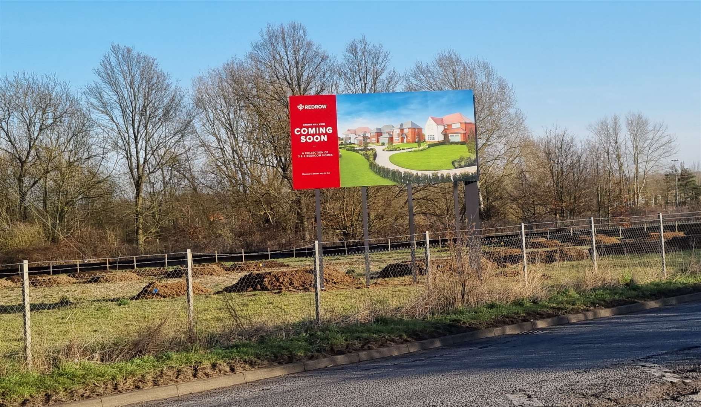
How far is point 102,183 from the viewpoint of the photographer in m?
42.9

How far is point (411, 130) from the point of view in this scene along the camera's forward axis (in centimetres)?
2106

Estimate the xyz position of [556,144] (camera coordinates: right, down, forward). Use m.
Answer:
(17.71, -5.11, 51.91)

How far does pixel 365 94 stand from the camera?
20.8 m

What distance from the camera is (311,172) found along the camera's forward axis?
19859 millimetres

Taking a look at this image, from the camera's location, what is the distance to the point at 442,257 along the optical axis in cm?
1337

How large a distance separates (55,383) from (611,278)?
41.2 ft

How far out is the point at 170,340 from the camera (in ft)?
29.3

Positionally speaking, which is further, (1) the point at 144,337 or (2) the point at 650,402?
(1) the point at 144,337

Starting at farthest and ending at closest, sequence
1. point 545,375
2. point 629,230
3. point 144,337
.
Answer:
point 629,230 > point 144,337 > point 545,375

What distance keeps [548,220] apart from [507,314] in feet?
126

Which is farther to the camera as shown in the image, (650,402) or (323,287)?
(323,287)

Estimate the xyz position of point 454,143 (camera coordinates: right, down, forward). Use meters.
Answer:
(3.66, -2.11, 21.27)

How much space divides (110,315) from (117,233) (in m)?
30.2

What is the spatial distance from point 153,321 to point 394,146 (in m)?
12.6

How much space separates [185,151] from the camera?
46.8 m

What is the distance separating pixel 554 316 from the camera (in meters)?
11.6

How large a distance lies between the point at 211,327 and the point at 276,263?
22.1 m

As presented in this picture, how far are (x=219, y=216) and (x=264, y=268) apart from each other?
19.1m

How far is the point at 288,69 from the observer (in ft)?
147

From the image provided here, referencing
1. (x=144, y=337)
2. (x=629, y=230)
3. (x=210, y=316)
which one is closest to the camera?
(x=144, y=337)

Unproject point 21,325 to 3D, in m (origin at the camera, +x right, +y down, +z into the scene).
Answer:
(-8.17, 3.04, 14.97)

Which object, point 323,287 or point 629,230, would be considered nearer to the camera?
point 323,287
